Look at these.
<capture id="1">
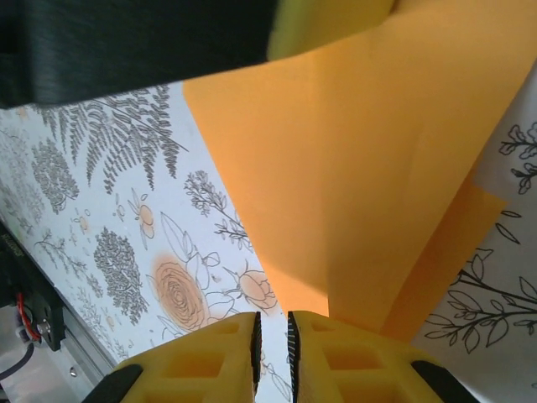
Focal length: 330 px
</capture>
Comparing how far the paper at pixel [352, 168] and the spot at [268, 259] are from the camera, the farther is the spot at [268, 259].
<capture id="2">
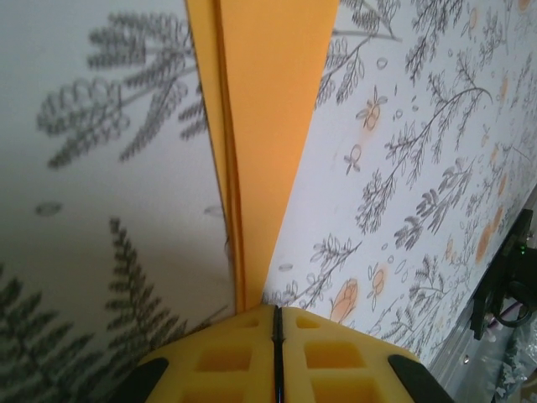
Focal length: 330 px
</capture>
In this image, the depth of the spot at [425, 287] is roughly 196 millimetres.
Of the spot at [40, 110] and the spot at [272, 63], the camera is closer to the spot at [40, 110].
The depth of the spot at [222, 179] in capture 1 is 122 millimetres.
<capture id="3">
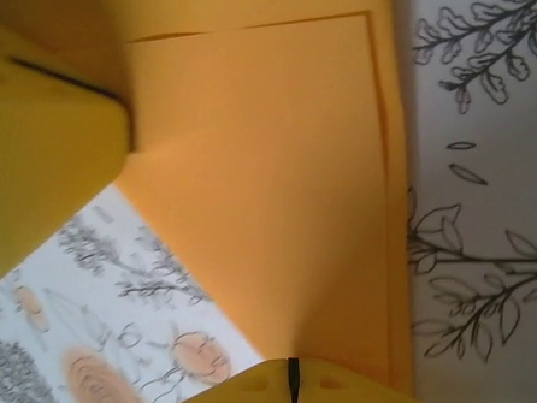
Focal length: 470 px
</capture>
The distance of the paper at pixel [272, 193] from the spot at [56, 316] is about 103 millimetres.
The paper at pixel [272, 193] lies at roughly 86 millimetres from the camera.
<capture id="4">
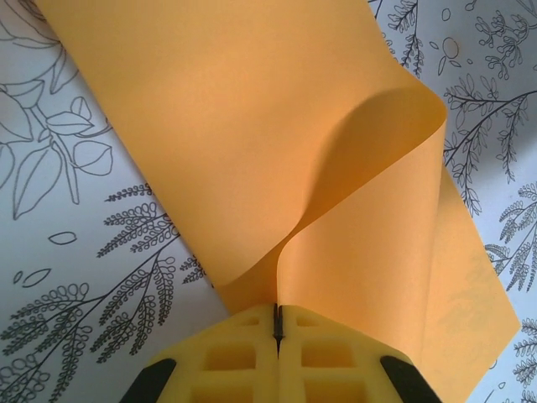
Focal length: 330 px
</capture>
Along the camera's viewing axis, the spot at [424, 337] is 119 millimetres out.
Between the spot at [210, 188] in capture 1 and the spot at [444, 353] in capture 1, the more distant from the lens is the spot at [210, 188] in capture 1.
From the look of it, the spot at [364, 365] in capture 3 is 89 millimetres from the camera.
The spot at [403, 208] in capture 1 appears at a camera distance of 82 millimetres.
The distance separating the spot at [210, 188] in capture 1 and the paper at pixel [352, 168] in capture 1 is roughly 60 millimetres.
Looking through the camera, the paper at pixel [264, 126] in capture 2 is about 77 millimetres away.
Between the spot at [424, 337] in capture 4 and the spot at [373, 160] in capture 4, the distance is 68 millimetres.
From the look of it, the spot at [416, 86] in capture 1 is 74 millimetres from the camera.
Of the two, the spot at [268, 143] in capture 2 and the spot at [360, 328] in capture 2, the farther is the spot at [360, 328] in capture 2.
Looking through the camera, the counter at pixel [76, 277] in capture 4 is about 78 millimetres away.
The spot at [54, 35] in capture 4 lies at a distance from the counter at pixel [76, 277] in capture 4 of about 59 millimetres.
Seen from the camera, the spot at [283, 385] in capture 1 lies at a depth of 131 millimetres.
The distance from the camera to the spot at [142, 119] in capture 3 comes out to 97 millimetres.
